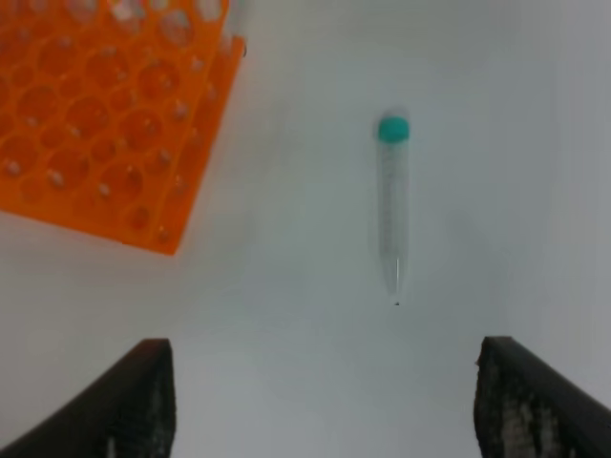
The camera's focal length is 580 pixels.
(1) Tell me the distance between pixel x=289, y=133 and pixel x=434, y=292.
1. 15.3 cm
2. 9.9 cm
Solution: 1
(2) How far away does pixel x=283, y=234 sit from the point where this was shot?
1. 21.8 cm
2. 40.4 cm
Solution: 2
(3) Give me the range from the camera to pixel x=434, y=292.
1. 38.9 cm
2. 69.7 cm
3. 21.7 cm
4. 124.8 cm
Solution: 1
(4) Pixel x=283, y=234 from pixel x=101, y=131, distance?
1. 6.3 cm
2. 13.8 cm
Solution: 2
(5) I'd like the distance from the camera to pixel x=455, y=155.
1. 41.2 cm
2. 83.7 cm
Solution: 1
